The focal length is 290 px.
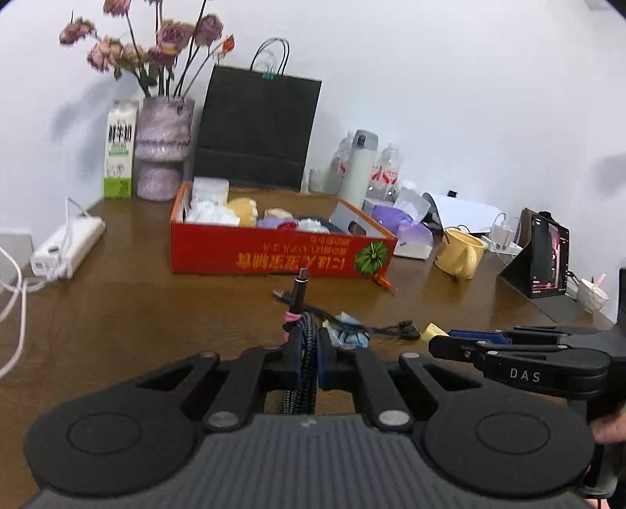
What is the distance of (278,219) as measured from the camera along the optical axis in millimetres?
533

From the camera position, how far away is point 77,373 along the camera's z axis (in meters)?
0.177

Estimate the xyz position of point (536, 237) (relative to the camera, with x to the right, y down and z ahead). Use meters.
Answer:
(0.532, -0.056, 0.532)

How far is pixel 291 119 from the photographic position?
0.603 meters

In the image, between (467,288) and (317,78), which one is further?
(317,78)

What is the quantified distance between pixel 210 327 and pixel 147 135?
48.8cm

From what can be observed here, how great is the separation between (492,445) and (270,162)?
662 mm

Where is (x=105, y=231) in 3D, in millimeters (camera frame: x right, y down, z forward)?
(-353, -52, 413)

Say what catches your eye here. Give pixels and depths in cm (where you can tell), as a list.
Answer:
- coiled braided cable (306, 345)
- white power strip (69, 247): 28.9 cm
- red cardboard box (274, 255): 38.2 cm

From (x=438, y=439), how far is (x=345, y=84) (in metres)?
0.825

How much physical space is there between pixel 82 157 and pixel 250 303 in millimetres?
687

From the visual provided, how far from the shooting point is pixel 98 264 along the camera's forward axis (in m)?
0.324

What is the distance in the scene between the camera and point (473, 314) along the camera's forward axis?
1.375 feet

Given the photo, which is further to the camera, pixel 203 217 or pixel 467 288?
pixel 467 288

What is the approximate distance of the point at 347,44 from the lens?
631 mm

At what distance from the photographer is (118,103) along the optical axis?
1.636 feet

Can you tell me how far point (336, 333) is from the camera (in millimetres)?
301

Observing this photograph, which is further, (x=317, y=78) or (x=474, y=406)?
(x=317, y=78)
